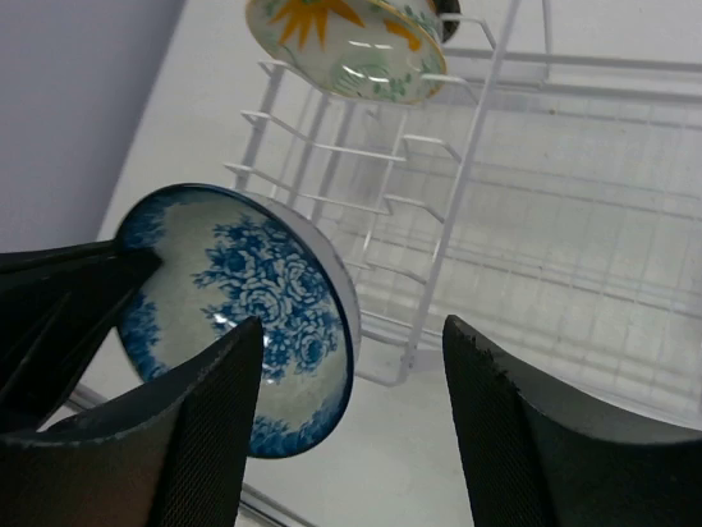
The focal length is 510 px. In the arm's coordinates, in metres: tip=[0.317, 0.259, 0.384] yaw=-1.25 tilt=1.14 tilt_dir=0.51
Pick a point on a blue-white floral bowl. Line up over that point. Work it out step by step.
Blue-white floral bowl: pixel (238, 260)
Spot straight below the gripper: (502, 353)
Offset right in the picture ≈ -0.077 m
Offset up in the picture ≈ 0.033 m
Picture right, in the arm's axes = (cos(yaw), sin(yaw)) = (cos(-1.25), sin(-1.25)) = (0.315, -0.949)
Picture up, in the arm's axes = (-sin(yaw), cos(yaw)) = (0.949, 0.315)
Move = offset right × picture right + offset up × picture up = -0.077 × (0.315, -0.949) + 0.033 × (0.949, 0.315) = (0.007, 0.083) m
Goal = tip + move = (0.317, 0.259) + (0.007, 0.083) = (0.324, 0.342) m
Distance to move = √(0.007² + 0.083²) = 0.083 m
Lined up already (within 0.02 m)? 0.083 ≥ 0.02, so no
